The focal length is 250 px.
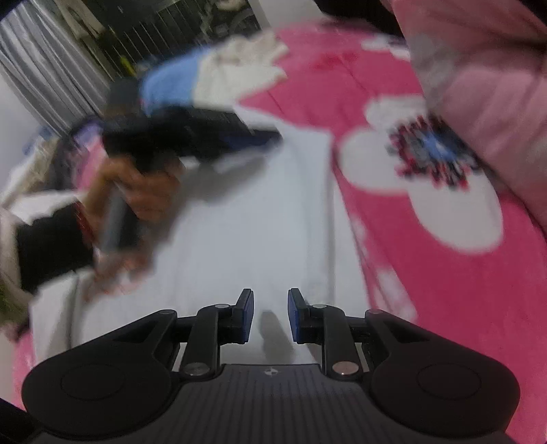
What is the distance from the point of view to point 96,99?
120.9cm

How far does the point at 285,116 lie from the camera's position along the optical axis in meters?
0.332

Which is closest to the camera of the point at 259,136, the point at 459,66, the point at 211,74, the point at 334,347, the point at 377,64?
the point at 334,347

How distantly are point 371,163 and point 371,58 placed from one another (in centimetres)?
31.0

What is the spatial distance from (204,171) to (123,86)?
146 millimetres

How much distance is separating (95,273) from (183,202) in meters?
0.167

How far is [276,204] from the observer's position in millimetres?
239

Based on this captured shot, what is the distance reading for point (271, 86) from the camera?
41.2 cm

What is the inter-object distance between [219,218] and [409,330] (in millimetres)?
213

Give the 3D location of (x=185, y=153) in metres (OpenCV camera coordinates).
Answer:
(-0.086, -0.081, 0.232)

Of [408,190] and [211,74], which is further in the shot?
[211,74]

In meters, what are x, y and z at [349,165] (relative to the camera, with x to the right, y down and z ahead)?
(0.077, -0.071, 0.243)

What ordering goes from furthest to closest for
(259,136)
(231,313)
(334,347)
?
(259,136)
(231,313)
(334,347)

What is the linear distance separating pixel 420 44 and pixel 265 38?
50.5 cm

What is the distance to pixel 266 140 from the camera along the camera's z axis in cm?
25.9

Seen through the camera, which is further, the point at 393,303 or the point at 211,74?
the point at 211,74

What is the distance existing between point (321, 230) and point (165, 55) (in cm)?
335.3

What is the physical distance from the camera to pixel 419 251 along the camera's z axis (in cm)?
17.2

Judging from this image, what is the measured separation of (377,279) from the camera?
0.566 feet

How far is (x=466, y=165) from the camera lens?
187mm

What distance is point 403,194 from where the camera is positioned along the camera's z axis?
203 mm

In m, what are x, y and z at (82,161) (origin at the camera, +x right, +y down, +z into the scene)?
(-0.607, -0.238, 0.625)
